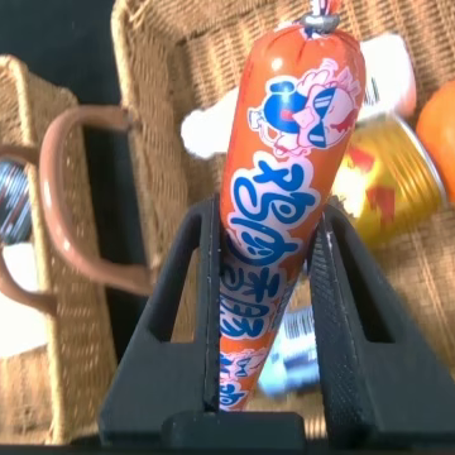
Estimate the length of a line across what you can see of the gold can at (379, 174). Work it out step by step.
True span ≈ 4.9 cm
Edge pixels: (340, 200), (423, 146)
Apparent span = √((423 − 340)² + (200 − 146)²) = 99 px
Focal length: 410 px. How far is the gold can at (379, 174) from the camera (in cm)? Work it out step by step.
Distance from the camera = focal length × true span / apparent span = 410 × 4.9 / 99 = 20.3 cm
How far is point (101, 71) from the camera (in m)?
0.365
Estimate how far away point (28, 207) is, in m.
0.354
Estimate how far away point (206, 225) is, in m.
0.112
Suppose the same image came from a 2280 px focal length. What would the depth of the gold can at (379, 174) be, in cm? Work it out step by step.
Distance from the camera = focal length × true span / apparent span = 2280 × 4.9 / 99 = 112.8 cm
